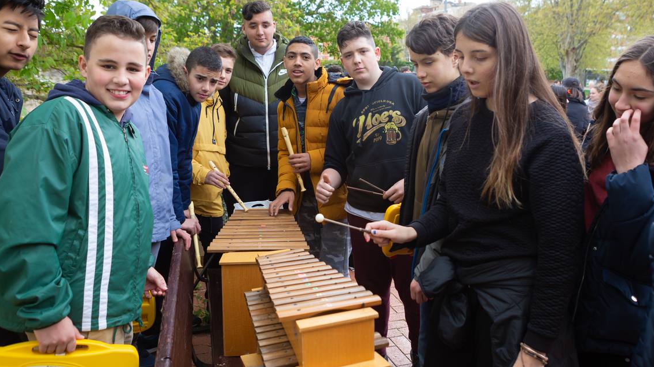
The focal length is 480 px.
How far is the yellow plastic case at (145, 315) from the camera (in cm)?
351.6
